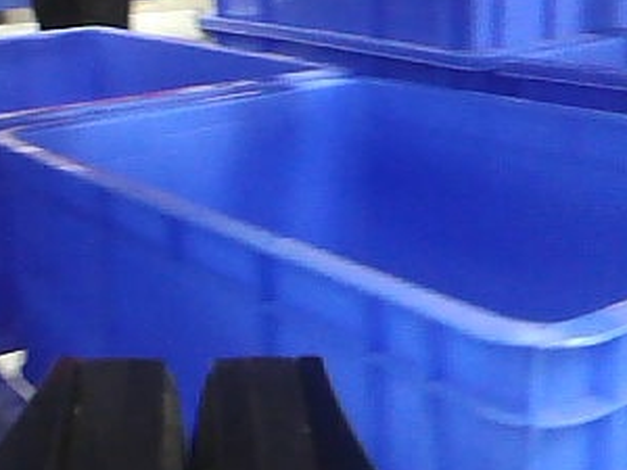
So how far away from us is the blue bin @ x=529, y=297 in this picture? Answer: About 69.2 cm.
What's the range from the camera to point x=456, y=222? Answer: About 76.2 cm.
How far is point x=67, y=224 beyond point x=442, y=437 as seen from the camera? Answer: About 19.5 cm.
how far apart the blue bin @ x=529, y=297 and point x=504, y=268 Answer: About 3.3 cm.
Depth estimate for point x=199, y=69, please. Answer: About 94.6 cm.
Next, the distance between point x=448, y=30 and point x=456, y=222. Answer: About 21.7 cm.
